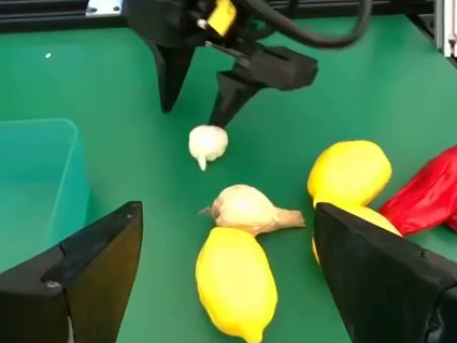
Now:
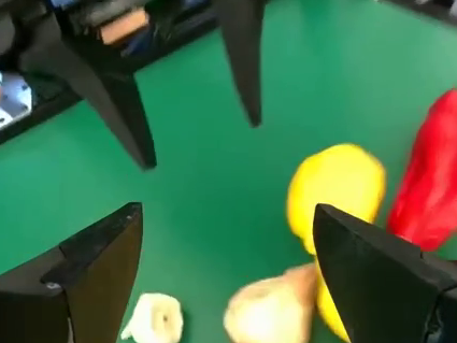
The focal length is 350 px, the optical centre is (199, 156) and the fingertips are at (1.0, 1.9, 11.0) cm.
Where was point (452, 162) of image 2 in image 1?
[444, 188]
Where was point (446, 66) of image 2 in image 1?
out of view
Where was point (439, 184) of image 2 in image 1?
[428, 198]
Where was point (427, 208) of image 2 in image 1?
[412, 208]
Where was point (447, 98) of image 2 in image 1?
out of view
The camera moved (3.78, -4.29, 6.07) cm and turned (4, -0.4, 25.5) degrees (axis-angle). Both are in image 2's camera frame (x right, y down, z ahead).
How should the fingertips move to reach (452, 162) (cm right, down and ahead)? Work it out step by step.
In image 1: (444, 188)
Lens distortion: small
Corrected for the turn = (444, 188) rotated by (-4, 0.4, -25.5) degrees = (442, 102)
Parallax in y = 102 - 162 = -60 px
Pixels from centre = 102 - 156 = -54 px
Depth = (focal length * move down - pixels from centre * move ahead) / parallax = (350 * (-4.29) - (-54) * 6.07) / (-60) = (-1501.5 - (-327.78)) / (-60) = -1173.72 / (-60) = 19.6 cm
Right of the camera ≈ 14.4 cm
Down from the camera ≈ 0.4 cm
Offset = (right, down, depth) - fingertips = (14.4, 0.4, 19.6) - (1.0, 1.9, 11.0) = (13.4, -1.5, 8.6) cm
Between the fingers? no
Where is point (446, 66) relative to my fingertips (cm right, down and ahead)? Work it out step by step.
In image 1: out of view, so can't triangulate
Depth by eye ≈ 27.4 cm
Right of the camera ≈ 19.6 cm
Down from the camera ≈ -7.2 cm
Offset = (right, down, depth) - fingertips = (19.6, -7.2, 27.4) - (1.0, 1.9, 11.0) = (18.6, -9.1, 16.4) cm
Between the fingers? no
